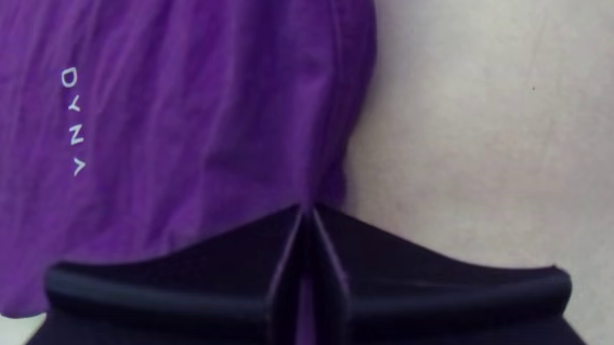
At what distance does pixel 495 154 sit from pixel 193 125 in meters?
0.114

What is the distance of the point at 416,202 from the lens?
0.416 ft

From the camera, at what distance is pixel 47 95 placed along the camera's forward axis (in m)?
0.173

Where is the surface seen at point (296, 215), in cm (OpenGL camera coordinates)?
(-0.3, -1.1, -9.1)

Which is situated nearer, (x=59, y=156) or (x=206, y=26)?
(x=206, y=26)

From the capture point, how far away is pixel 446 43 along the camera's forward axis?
11.9 centimetres

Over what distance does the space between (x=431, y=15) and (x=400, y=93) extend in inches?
1.23

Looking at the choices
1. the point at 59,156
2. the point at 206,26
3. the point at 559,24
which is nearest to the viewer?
the point at 559,24

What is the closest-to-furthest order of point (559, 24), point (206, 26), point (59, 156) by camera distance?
1. point (559, 24)
2. point (206, 26)
3. point (59, 156)

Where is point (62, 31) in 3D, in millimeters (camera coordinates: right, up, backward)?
(-141, 74, -167)

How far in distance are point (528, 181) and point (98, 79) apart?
0.191m

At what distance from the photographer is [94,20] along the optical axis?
156 mm

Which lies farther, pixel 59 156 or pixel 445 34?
pixel 59 156

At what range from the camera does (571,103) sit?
0.349ft

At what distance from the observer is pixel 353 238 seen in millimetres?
71

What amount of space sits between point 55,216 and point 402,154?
184 millimetres

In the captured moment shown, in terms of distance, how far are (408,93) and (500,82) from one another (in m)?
0.034

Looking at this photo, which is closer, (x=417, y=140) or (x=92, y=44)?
(x=417, y=140)

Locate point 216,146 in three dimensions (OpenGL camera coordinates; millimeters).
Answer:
(-33, 9, -134)

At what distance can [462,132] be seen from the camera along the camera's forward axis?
12.0cm

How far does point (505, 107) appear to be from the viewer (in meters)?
0.115

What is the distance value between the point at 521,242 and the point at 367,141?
0.068m

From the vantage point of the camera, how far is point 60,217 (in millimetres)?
173
